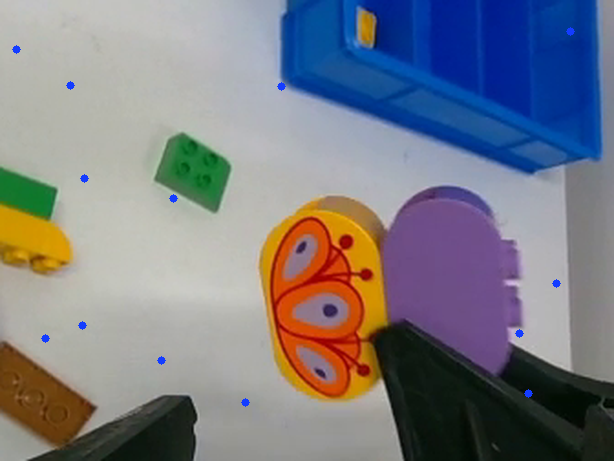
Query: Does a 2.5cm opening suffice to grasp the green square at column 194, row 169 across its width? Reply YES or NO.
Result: NO
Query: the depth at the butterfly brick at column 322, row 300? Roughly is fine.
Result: About 23cm
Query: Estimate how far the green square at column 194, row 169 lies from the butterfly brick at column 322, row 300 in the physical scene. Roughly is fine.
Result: About 28cm
